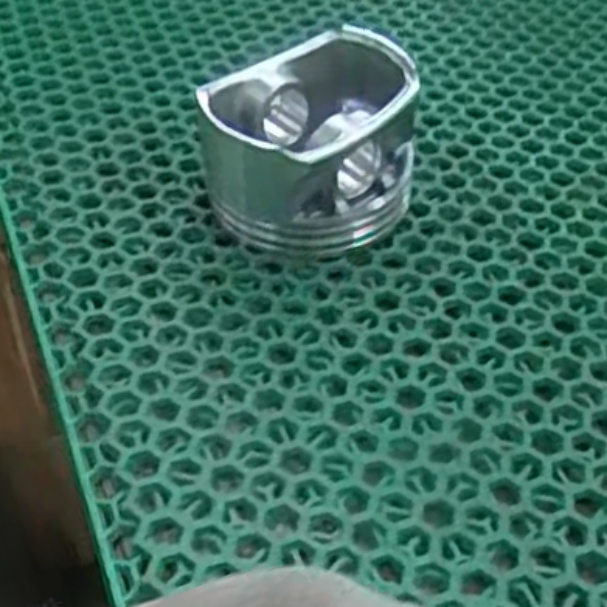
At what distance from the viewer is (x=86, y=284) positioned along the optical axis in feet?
1.07

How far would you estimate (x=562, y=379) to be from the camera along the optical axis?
0.30 m

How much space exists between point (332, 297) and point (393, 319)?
0.89 inches

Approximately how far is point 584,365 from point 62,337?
0.548 feet

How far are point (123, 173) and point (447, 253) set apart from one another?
12.8 centimetres

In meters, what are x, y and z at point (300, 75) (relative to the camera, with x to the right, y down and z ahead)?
(-0.001, -0.082, 0.351)

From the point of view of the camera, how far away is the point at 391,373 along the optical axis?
0.30 m

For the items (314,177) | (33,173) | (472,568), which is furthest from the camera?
(33,173)

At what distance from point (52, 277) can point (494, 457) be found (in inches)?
6.32

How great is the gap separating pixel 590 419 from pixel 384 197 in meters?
0.10

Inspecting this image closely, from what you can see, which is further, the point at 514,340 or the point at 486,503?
the point at 514,340

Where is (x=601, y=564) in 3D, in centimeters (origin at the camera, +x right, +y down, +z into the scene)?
(8.0, 7.0, 25.3)

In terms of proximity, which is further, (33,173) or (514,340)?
(33,173)

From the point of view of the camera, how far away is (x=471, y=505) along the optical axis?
0.874 feet

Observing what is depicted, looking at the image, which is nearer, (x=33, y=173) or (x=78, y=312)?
(x=78, y=312)

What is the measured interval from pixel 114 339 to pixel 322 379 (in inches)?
2.67

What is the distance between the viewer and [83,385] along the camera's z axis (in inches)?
11.56

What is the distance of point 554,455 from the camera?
0.28 meters

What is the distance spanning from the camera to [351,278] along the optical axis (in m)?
0.33

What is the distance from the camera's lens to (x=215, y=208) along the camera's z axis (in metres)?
0.36

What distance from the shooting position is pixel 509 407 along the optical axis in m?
0.29

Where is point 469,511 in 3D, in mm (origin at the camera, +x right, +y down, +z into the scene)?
(46, 58, 265)

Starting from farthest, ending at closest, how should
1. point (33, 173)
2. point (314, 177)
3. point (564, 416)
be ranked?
point (33, 173) > point (314, 177) > point (564, 416)
